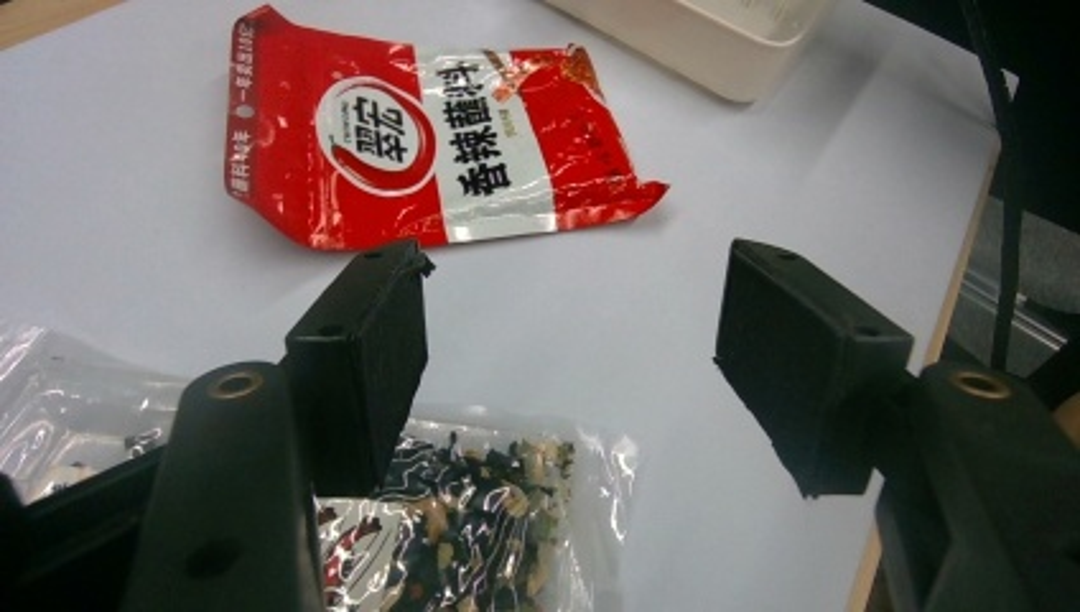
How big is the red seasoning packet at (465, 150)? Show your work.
Actual size ≈ 20.5 cm
Edge pixels: (229, 119), (633, 172)
Apparent size = √((633 − 229)² + (172 − 119)²) = 407 px
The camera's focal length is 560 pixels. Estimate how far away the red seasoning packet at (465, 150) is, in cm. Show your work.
Depth = focal length × actual size / apparent size = 560 × 20.5 / 407 = 28.2 cm
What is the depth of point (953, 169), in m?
0.372
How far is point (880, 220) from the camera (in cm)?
33.6
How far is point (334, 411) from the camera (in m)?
0.078
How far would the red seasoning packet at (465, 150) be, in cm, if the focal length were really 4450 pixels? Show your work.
Depth = focal length × actual size / apparent size = 4450 × 20.5 / 407 = 224.1 cm
